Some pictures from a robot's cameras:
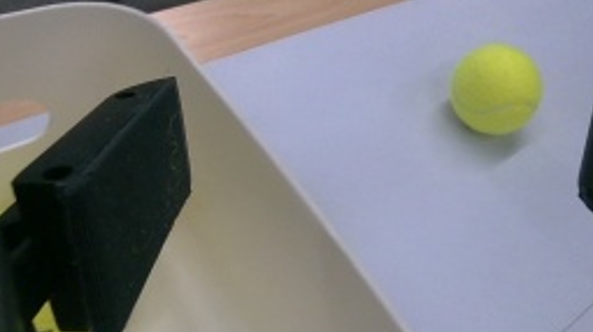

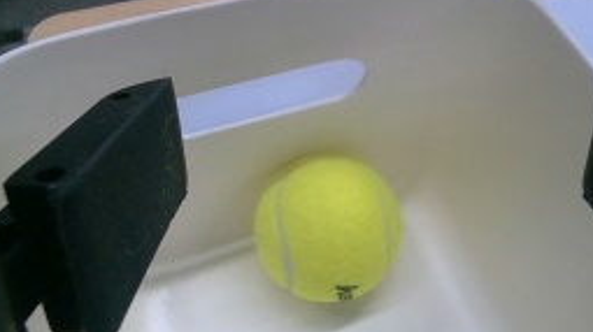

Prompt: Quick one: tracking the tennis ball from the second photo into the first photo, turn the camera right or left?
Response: Right.

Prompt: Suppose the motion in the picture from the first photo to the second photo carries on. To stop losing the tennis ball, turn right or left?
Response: Left.

